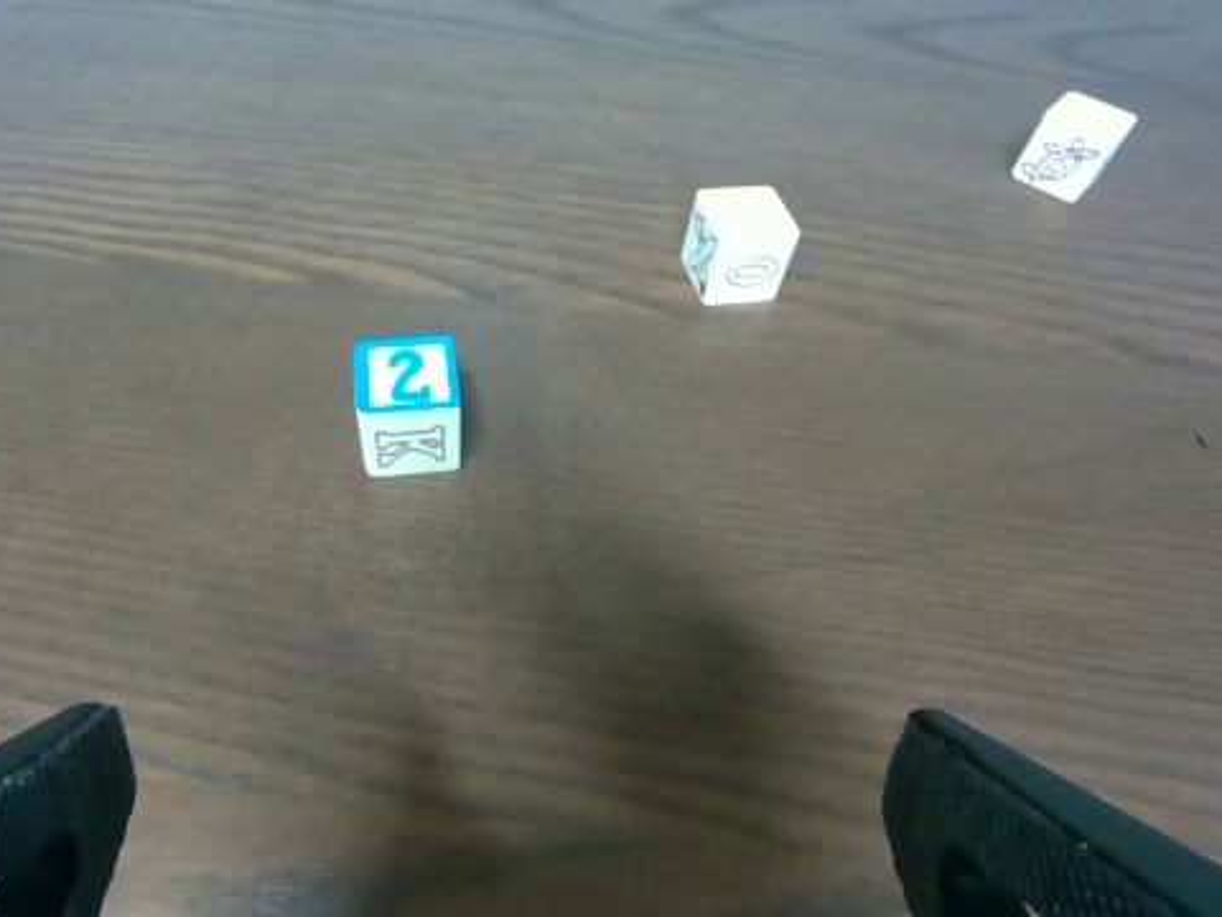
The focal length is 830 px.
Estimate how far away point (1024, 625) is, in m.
0.233
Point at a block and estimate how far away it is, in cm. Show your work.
Position in the image: (408, 390)
Endpoints: (403, 337), (413, 471)
Span in pixels = √((413 − 403)² + (471 − 337)²) = 134 px
Real span ≈ 4.0 cm
Depth = focal length × real span ÷ span in pixels = 830 × 4.0 ÷ 134 = 24.8 cm
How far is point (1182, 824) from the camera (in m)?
0.201
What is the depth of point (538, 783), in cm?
20.2
